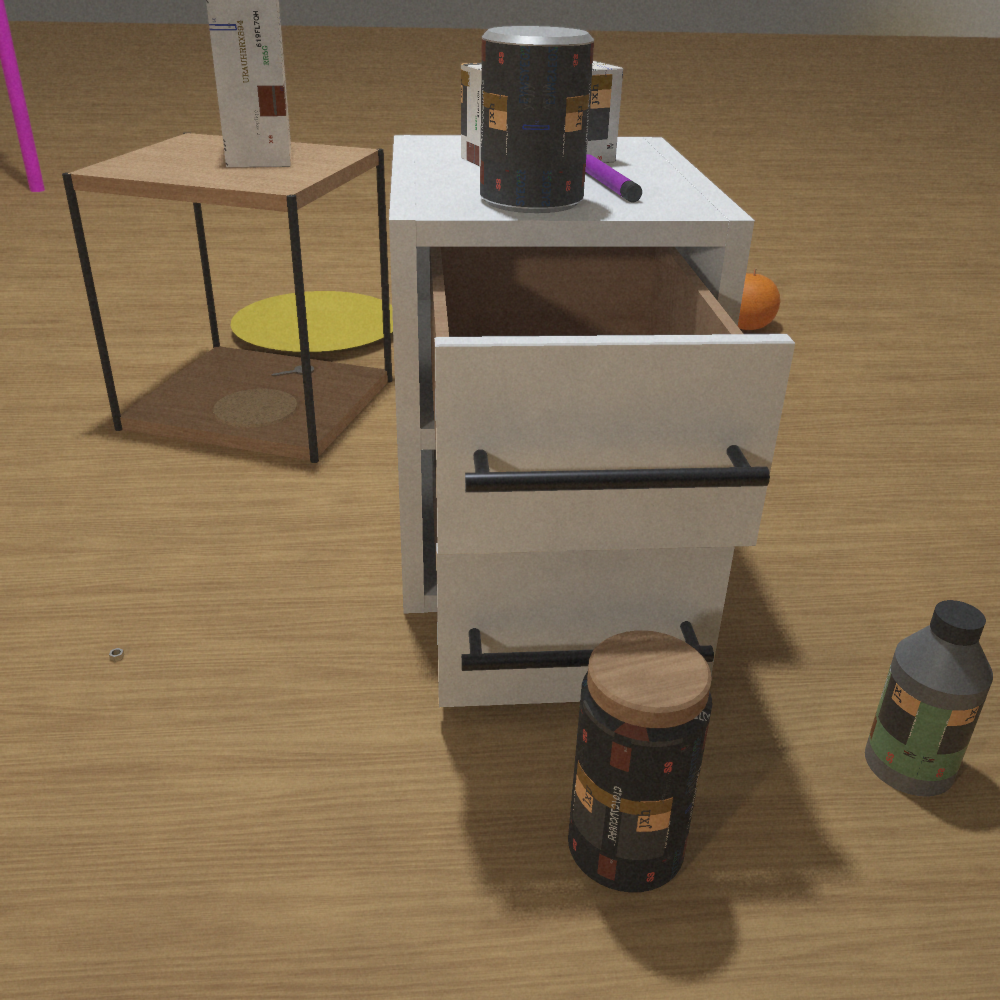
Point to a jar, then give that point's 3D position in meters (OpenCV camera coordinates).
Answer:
(638,759), at (0.075, 0.140, 0.519)

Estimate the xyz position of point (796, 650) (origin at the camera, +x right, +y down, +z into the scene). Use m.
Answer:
(0.240, 0.122, 0.780)

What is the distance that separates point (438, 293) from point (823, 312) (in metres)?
0.973

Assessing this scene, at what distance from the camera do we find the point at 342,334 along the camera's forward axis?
4.348ft

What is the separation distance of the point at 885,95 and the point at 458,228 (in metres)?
3.216

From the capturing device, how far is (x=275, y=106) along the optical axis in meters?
0.950

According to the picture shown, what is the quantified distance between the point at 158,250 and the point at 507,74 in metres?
1.188

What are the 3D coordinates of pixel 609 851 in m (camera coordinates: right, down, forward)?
(0.064, 0.205, 0.563)

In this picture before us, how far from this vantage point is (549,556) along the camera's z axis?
62.6 centimetres

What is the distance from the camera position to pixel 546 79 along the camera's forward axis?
615mm

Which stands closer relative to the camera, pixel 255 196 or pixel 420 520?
pixel 420 520

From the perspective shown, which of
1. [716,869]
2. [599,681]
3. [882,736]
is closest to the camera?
[599,681]

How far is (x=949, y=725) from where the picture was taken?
2.029 ft

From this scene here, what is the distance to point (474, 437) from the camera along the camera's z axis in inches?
21.22

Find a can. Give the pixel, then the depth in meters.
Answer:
[534, 117], 0.627 meters

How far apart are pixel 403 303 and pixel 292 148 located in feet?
1.602

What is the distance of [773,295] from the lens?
4.405ft

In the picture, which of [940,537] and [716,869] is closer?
[716,869]

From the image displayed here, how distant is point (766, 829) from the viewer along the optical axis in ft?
2.053
